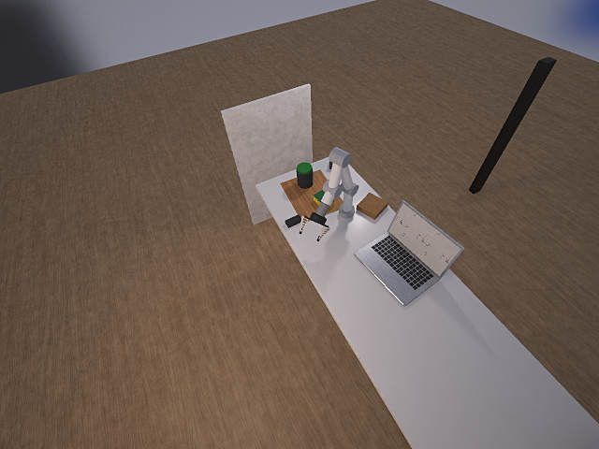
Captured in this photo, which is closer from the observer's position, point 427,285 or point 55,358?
point 427,285

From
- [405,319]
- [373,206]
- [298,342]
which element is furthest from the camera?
[298,342]

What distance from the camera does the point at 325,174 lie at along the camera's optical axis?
67.32 inches

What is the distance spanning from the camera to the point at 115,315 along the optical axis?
206.0cm

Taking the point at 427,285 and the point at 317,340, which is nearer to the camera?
the point at 427,285

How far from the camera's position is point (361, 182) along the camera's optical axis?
165.1 cm

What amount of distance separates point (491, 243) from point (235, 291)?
1.926 meters

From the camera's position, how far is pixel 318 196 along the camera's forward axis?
5.092 ft

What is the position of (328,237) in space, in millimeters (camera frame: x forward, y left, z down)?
(1437, -137, 61)

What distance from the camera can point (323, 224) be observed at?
1.300 m

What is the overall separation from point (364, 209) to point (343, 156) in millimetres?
434

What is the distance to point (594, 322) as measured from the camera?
1.854m

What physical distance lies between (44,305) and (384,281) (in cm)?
237.0

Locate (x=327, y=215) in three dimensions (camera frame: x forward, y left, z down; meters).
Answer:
(1.521, -0.140, -0.045)

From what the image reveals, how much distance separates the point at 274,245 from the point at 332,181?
121.3 centimetres

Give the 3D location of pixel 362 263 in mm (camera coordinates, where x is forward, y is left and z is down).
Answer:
(1330, -280, 172)

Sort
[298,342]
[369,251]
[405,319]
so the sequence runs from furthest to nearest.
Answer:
[298,342] → [369,251] → [405,319]

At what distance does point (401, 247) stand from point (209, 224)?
1.690 metres

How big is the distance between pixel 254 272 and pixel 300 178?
0.930 metres

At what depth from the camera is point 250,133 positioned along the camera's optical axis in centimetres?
186.5

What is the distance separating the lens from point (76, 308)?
211.2cm

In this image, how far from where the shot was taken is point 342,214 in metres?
1.489

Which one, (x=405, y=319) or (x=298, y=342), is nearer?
(x=405, y=319)
